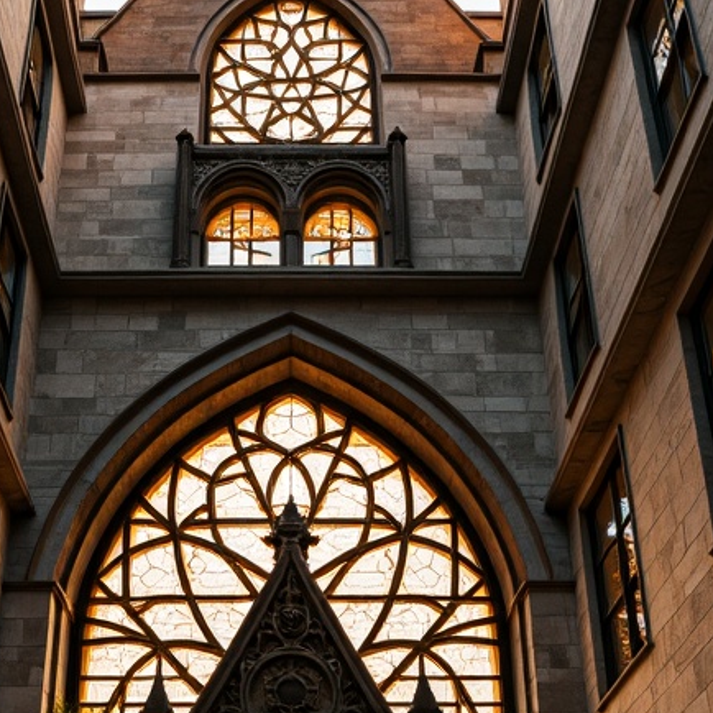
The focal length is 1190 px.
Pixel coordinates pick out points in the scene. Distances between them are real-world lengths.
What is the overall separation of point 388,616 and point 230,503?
2905 millimetres

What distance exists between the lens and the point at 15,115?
52.0 feet

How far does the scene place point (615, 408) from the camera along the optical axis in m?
14.6

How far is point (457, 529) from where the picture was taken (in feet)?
57.1

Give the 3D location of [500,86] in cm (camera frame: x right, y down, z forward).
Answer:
(234, -436, 2055)

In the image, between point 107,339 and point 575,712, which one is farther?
point 107,339

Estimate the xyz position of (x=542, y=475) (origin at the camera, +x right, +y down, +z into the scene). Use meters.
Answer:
(2.60, 1.69, 16.66)

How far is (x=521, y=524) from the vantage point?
16.2 metres

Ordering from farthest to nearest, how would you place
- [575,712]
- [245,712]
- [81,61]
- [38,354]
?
[81,61] → [38,354] → [575,712] → [245,712]

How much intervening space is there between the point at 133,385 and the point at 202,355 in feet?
3.62

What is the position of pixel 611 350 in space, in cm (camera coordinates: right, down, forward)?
(285, -2, 1362)

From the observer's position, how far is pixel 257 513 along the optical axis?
17.4m

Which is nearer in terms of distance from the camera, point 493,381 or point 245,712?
point 245,712

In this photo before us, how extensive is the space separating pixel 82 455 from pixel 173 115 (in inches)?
267

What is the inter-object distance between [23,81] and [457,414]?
25.3 ft

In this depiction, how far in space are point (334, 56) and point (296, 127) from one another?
181 cm

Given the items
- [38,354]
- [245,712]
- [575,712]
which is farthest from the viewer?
[38,354]

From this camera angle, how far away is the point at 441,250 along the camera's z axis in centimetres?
1892

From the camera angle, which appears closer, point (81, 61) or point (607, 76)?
point (607, 76)

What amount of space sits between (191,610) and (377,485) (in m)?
3.39

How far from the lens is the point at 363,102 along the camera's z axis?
70.2ft

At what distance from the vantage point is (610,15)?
14.7 meters

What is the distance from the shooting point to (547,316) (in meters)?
17.7
